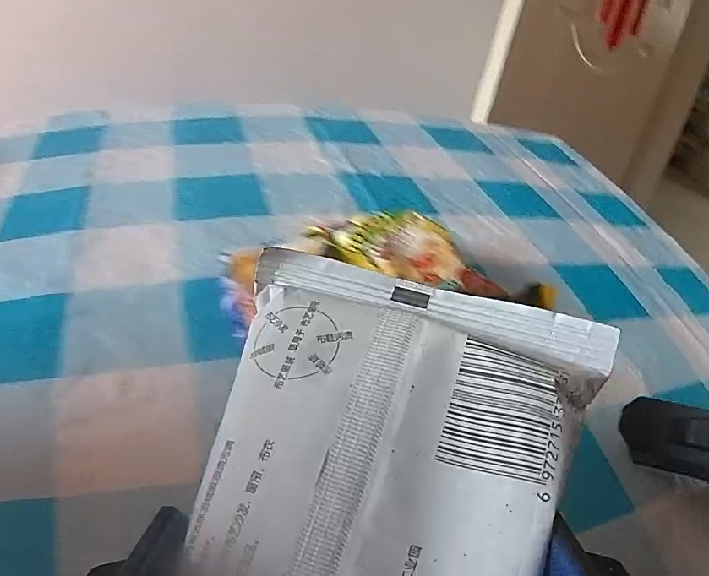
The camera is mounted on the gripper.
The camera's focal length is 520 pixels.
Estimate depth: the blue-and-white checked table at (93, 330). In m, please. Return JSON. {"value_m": 0.209}
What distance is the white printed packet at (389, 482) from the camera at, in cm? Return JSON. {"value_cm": 9.7}
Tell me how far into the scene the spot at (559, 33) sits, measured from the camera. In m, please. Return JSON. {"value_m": 1.061}
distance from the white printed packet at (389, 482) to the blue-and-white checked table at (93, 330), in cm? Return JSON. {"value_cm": 16.7}
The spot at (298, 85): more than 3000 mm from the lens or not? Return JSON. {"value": false}
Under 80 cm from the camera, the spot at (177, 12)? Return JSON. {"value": false}
